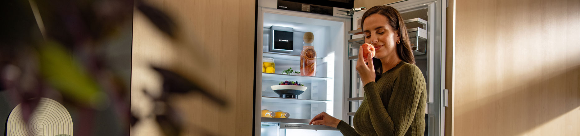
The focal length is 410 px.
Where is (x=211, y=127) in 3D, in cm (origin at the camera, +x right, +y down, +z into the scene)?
(-44, 34, 228)

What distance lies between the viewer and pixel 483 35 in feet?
7.08

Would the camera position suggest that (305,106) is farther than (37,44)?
Yes

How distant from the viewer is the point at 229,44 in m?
2.35

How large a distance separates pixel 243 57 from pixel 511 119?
1.53 metres

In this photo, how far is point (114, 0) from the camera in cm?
227

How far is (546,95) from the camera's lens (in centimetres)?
237

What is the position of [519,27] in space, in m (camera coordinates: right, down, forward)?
(1.28, -0.23, 2.28)

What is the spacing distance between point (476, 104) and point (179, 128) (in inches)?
62.3

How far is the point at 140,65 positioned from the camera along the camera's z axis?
2.18 m

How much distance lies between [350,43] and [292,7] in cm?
51

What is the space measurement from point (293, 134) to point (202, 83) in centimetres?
65

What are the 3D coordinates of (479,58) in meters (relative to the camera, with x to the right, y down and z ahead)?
(0.99, -0.05, 2.13)

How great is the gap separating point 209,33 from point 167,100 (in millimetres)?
440

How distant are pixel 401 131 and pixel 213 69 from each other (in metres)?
1.32

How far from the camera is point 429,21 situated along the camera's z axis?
2081 mm

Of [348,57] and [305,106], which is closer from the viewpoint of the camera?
[348,57]

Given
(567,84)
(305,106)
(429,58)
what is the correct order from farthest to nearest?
1. (305,106)
2. (567,84)
3. (429,58)

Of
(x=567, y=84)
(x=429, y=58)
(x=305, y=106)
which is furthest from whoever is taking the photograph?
(x=305, y=106)

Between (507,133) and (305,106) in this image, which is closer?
(507,133)

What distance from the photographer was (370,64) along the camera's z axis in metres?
1.38

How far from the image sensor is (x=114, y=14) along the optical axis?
88.5 inches

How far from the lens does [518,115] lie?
2.25m
